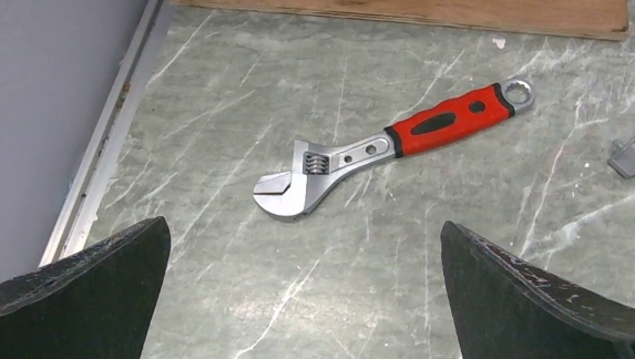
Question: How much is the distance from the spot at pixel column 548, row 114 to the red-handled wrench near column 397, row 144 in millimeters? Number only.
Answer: 136

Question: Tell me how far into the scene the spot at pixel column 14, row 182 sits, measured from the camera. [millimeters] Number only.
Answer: 401

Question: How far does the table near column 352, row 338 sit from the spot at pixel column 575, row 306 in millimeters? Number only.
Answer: 297

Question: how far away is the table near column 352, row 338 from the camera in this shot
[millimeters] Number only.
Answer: 362

